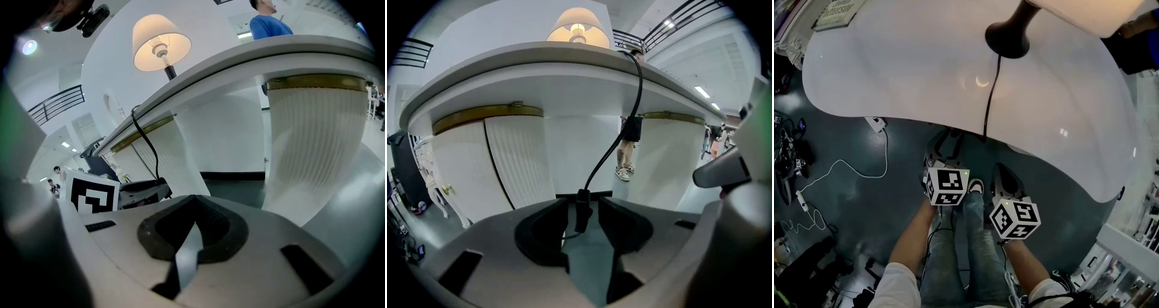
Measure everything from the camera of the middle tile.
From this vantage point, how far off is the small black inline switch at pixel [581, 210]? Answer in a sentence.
The distance between the lens and the small black inline switch at pixel [581, 210] is 9.2 cm.

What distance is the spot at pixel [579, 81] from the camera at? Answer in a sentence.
The range from the camera to the spot at pixel [579, 81] is 9.5 cm.

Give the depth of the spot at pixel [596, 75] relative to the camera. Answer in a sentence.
Relative to the camera, the spot at pixel [596, 75] sits at a depth of 8.4 cm.

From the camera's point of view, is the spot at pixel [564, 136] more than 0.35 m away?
Yes.

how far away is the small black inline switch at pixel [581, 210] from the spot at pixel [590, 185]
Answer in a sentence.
From the spot at pixel [590, 185] to the small black inline switch at pixel [581, 210] it is 72.1 cm.

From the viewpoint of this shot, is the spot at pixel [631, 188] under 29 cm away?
No.

